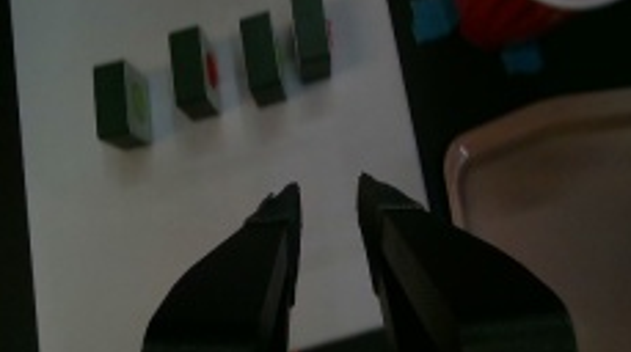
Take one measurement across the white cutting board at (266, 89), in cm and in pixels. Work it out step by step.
Physical span ≈ 27.9 cm
Edge pixels: (19, 110), (401, 78)
Span in pixels = sqrt((401 - 19)^2 + (110 - 78)^2) = 383 px
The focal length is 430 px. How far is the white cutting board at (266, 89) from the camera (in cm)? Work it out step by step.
Distance from the camera = focal length * physical span / span in pixels = 430 * 27.9 / 383 = 31.3 cm
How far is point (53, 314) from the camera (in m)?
0.293
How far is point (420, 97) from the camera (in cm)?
29.7
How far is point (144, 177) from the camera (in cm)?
30.2
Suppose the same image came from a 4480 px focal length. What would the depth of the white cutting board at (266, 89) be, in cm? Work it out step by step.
Distance from the camera = focal length * physical span / span in pixels = 4480 * 27.9 / 383 = 326.3 cm
